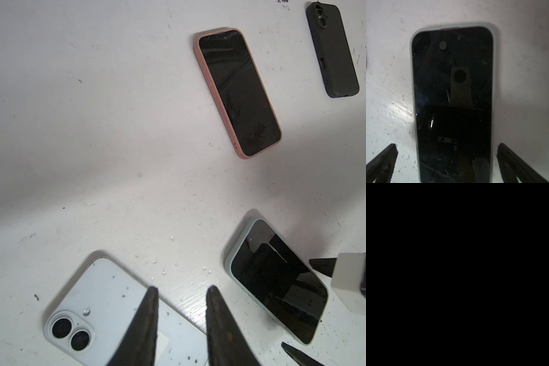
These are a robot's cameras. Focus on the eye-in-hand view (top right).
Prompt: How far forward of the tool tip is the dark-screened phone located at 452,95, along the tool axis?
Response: 2.1 cm

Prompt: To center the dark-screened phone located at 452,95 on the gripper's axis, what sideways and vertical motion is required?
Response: 0.6 cm right, then 4.1 cm up

